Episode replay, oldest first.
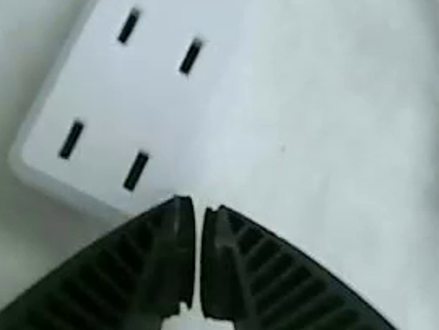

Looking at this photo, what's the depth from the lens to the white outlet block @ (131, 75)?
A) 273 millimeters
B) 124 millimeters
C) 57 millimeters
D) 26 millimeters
B
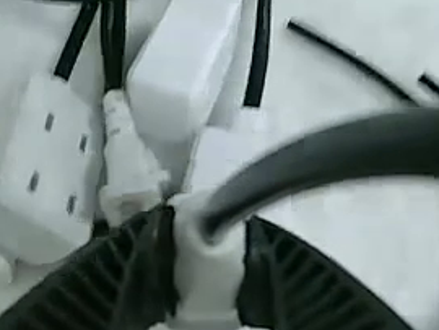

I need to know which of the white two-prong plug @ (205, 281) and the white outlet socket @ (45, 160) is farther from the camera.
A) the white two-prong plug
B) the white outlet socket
B
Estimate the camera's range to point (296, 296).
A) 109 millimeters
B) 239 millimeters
A
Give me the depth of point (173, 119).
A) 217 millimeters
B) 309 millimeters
A
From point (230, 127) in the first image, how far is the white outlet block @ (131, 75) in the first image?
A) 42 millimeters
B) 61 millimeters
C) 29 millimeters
C
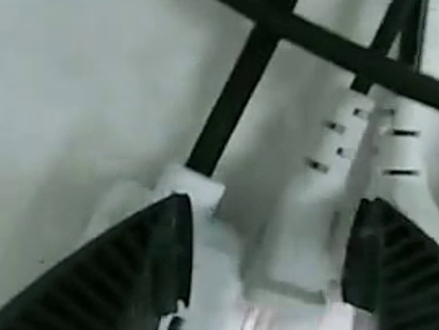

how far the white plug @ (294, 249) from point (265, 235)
7 millimeters
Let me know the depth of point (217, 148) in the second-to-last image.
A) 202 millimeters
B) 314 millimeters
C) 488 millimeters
A
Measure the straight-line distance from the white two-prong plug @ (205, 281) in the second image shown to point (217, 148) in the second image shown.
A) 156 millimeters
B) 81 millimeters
B
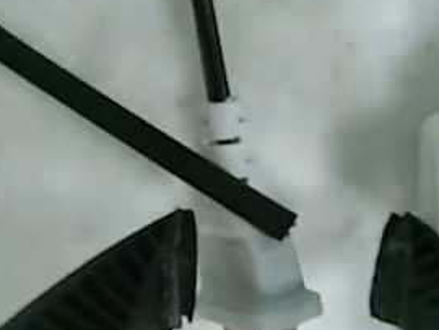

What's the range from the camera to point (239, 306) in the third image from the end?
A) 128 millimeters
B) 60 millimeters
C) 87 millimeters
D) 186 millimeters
A
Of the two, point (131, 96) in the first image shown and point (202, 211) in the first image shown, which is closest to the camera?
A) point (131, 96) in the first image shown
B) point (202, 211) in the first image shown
A
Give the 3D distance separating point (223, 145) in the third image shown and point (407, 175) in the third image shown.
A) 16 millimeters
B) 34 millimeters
B
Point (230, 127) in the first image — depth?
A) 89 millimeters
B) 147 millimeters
B
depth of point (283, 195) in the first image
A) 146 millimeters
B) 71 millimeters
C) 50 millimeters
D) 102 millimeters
A
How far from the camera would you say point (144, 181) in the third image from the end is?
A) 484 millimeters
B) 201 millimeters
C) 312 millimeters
B
